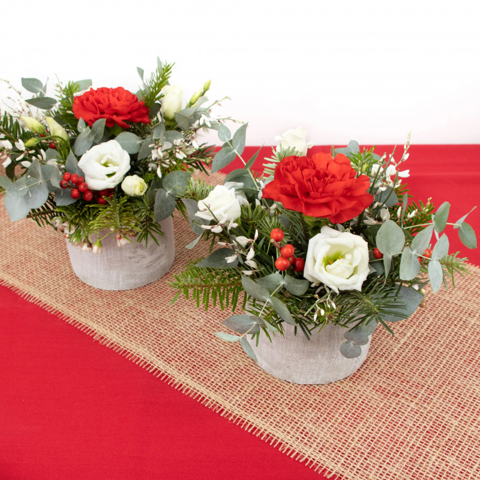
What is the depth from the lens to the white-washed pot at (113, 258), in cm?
75.6
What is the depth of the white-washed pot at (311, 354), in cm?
60.0
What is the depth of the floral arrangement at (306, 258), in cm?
51.7
